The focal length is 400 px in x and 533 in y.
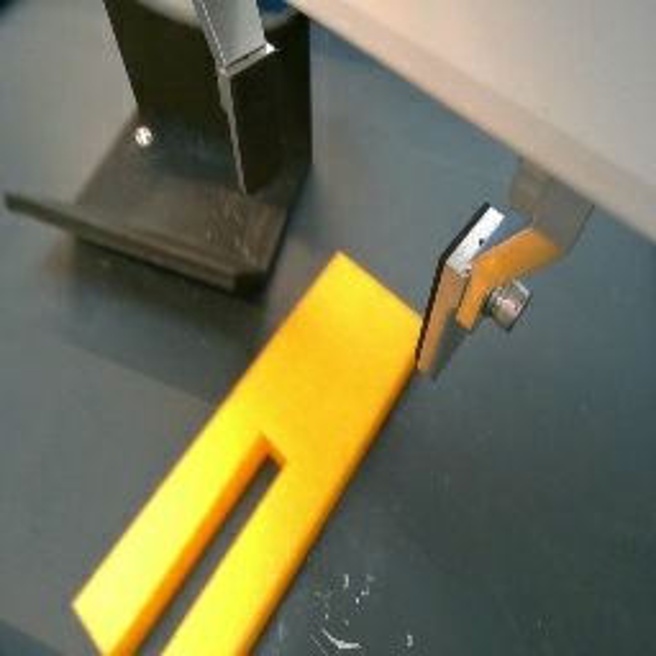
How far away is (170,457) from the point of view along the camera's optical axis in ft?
0.58

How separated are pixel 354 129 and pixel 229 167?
0.09 metres

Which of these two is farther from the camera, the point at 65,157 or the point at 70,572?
the point at 65,157

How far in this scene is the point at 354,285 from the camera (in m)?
0.19

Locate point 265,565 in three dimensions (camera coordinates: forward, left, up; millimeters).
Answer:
(140, 20, -63)

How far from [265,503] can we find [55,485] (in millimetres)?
96

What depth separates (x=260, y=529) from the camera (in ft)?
0.48

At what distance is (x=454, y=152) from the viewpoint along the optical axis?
0.25 meters

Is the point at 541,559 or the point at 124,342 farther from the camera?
the point at 124,342

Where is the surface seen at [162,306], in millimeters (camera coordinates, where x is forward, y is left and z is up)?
(207, 82, 8)

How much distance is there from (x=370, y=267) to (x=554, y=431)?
0.11 metres

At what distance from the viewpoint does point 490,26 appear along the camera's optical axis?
0.06 meters

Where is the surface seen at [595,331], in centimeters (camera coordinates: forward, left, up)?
(20.2, -14.0, -0.1)

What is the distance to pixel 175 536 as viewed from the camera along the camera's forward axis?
5.65 inches

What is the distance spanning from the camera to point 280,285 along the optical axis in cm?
21.3

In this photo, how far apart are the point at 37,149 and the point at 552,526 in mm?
328

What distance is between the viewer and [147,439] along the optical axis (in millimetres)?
179

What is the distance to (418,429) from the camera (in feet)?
0.59

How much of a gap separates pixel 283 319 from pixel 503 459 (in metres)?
0.11

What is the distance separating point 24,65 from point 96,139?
93mm

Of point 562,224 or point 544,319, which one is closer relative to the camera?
point 562,224

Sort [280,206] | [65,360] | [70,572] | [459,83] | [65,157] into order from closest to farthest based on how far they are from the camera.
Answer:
[459,83], [70,572], [65,360], [280,206], [65,157]

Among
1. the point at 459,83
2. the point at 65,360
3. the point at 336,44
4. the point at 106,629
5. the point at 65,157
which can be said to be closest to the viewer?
the point at 459,83
